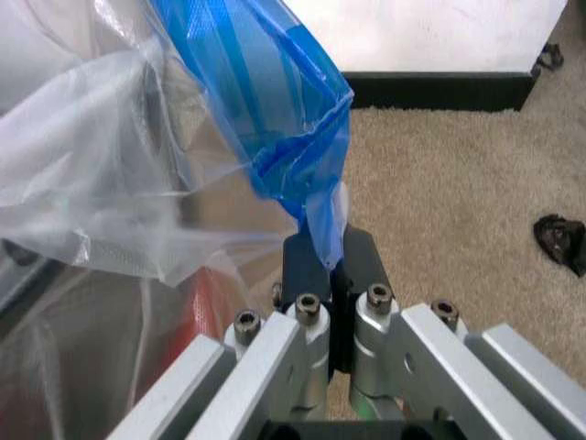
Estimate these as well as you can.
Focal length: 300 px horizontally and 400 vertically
depth at the spot at pixel (540, 43) (m) = 0.413
the spot at pixel (417, 248) / the spot at pixel (432, 186) distance (m) = 0.085
range to the spot at pixel (363, 210) (m) = 0.405
the spot at pixel (518, 113) distance to camera (m) = 0.473
sensor-to-spot at pixel (417, 186) distance (m) = 0.417
depth to the spot at pixel (432, 186) (m) = 0.416
the spot at pixel (417, 248) depth estimate (m) = 0.375
the spot at pixel (363, 210)–the spot at pixel (417, 186) distance (m) = 0.084
